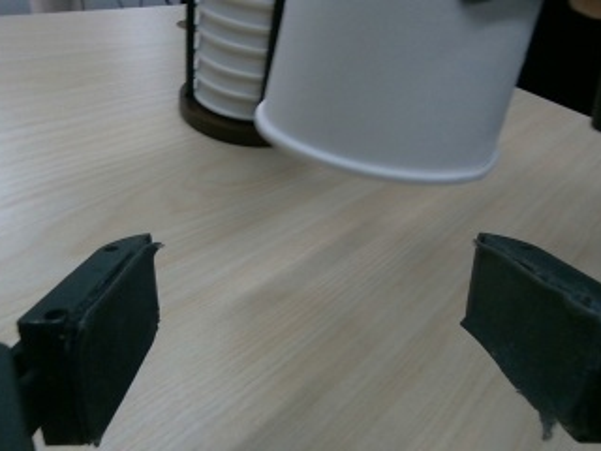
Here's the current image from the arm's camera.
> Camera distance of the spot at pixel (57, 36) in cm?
37.7 cm
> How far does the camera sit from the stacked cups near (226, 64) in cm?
26.4 cm
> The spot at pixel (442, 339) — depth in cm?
19.1 cm
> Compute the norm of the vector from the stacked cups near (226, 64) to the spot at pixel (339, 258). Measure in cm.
14.7 cm
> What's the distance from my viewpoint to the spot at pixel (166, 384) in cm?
14.9 cm
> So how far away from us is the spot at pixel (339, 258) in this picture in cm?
21.9 cm
